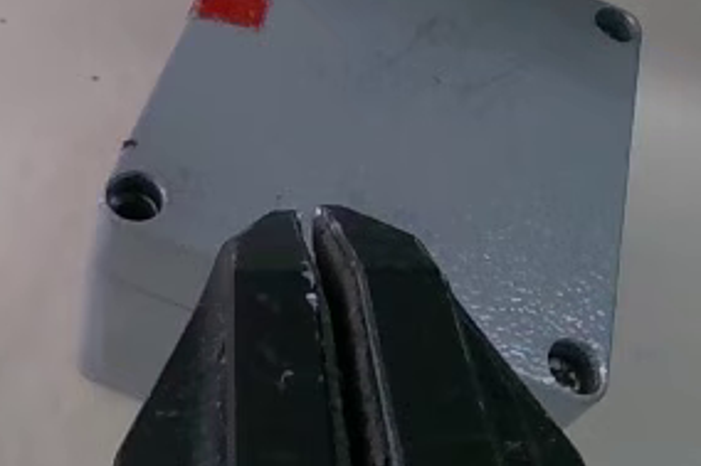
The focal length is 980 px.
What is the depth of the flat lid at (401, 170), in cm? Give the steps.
Real size: about 7.6 cm
Edge pixels: (122, 142), (625, 193)
Apparent size = sqrt((625 - 122)^2 + (193 - 142)^2) = 506 px
Distance from the camera = focal length * real size / apparent size = 980 * 7.6 / 506 = 14.7 cm
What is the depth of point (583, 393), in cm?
12.7
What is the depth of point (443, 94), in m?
0.151
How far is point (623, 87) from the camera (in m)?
0.158
